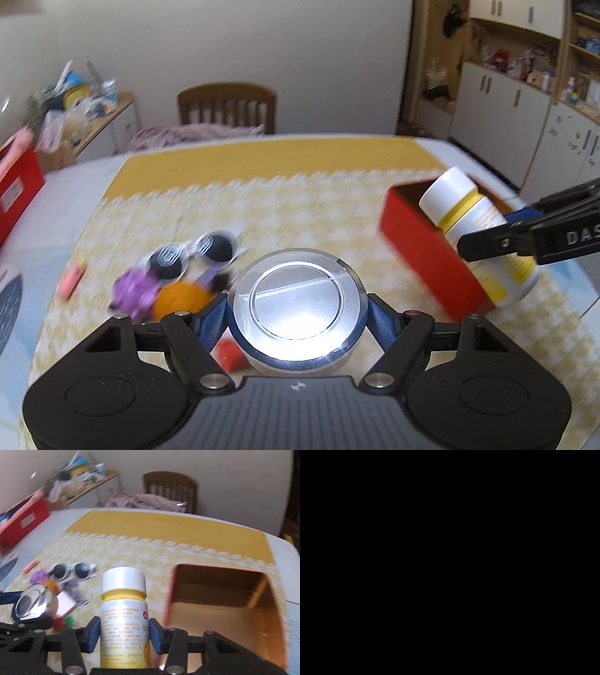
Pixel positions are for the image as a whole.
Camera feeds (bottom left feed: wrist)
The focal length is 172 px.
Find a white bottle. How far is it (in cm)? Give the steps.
Pixel: (123, 594)
Edge pixels: (101, 618), (148, 617)
Span in the image = √((148 - 101)² + (618 - 617)²) = 47 px
Actual span ≈ 3.8 cm
Depth = focal length × actual span / span in the image = 172 × 3.8 / 47 = 13.9 cm
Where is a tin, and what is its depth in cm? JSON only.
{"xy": [30, 604], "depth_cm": 20.4}
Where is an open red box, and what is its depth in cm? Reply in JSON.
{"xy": [219, 570], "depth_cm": 26.5}
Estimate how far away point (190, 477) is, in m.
0.816
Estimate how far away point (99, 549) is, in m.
0.466
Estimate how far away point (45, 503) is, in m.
0.725
